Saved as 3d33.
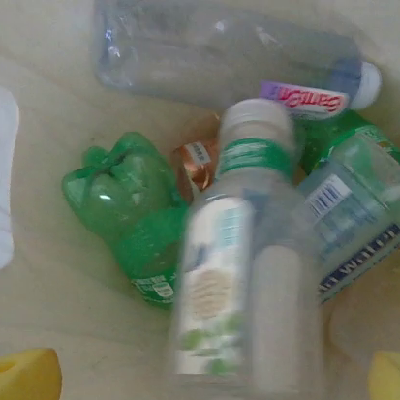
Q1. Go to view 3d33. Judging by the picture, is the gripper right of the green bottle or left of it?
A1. Right.

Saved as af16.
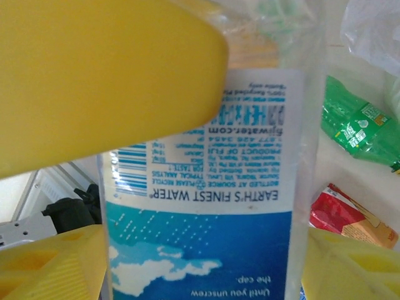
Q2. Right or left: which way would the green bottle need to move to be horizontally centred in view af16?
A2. Left.

